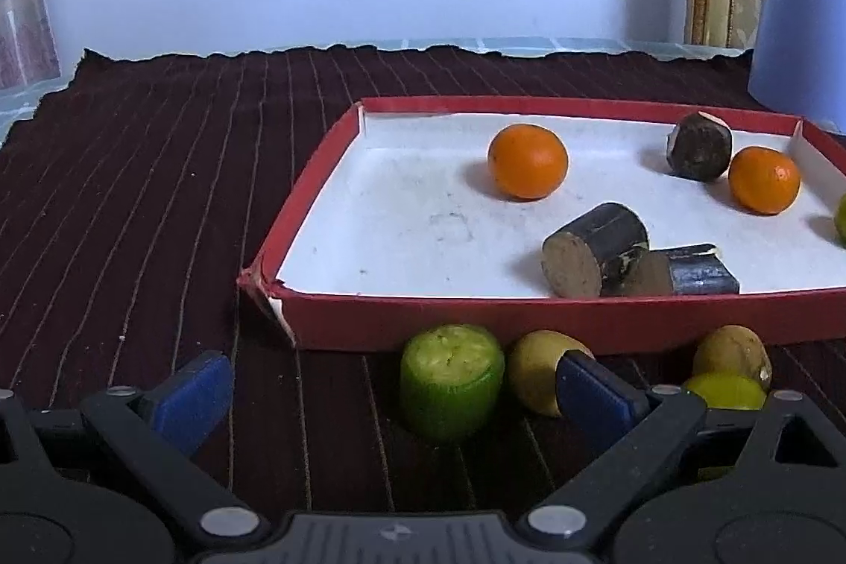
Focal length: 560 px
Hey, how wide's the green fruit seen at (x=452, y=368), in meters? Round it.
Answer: 0.03 m
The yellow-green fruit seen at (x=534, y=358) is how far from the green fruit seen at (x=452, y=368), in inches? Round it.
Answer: 1 in
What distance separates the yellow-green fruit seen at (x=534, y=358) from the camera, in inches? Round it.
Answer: 7 in
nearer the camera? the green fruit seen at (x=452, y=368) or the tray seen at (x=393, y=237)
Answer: The green fruit
